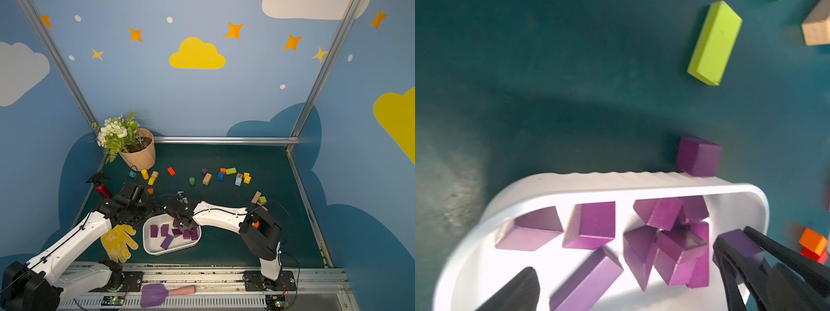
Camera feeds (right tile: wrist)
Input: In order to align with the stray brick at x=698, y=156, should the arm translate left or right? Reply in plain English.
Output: Compared with the jaws, the stray brick at x=698, y=156 is off to the right.
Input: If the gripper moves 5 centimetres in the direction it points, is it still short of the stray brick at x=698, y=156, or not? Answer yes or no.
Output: Yes
